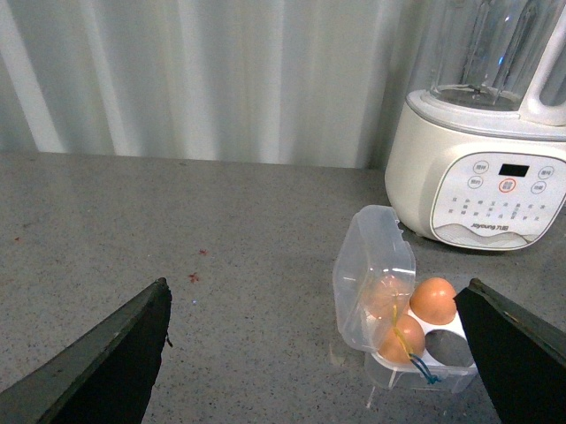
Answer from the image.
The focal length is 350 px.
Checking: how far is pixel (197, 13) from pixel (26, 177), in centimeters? 40.9cm
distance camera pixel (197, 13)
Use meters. 0.579m
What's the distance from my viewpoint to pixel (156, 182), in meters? 0.620m
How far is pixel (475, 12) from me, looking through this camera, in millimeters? 429mm
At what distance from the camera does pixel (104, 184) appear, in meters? 0.604m
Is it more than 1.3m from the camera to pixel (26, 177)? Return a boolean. false
